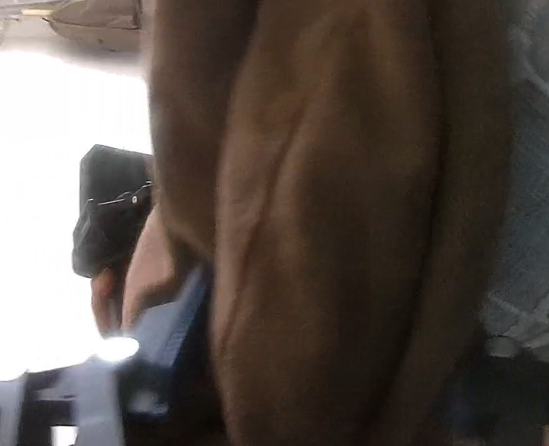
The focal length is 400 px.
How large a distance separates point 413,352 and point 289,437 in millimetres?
28

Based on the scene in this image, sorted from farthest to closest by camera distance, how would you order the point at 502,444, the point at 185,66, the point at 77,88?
the point at 77,88
the point at 185,66
the point at 502,444

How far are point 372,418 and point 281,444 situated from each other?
18 millimetres

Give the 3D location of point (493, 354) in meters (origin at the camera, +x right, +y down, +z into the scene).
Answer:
(0.046, 0.030, 0.073)

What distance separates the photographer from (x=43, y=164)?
63.19 inches

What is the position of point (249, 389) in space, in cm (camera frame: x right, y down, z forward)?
(-0.5, 3.0, 6.8)

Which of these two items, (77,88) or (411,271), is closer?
(411,271)

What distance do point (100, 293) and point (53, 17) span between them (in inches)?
98.70

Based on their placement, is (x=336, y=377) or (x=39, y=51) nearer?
(x=336, y=377)

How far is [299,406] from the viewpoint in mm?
66

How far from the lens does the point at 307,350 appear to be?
64 millimetres

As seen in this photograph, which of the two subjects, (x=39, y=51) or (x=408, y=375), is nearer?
(x=408, y=375)

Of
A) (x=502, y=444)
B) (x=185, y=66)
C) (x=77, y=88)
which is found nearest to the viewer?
(x=502, y=444)

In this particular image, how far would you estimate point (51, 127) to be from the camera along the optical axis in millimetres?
1760

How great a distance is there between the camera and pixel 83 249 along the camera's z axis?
1.134ft

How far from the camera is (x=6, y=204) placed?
1.361 metres

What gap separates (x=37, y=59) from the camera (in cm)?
204.8

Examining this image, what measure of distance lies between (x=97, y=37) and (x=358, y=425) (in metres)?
2.623

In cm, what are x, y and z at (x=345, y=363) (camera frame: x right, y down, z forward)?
(1.2, 2.4, 6.4)

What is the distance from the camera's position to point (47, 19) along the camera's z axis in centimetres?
207.0

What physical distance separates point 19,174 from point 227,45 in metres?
1.824

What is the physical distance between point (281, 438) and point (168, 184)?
5.8cm

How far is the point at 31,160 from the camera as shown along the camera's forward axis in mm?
1580
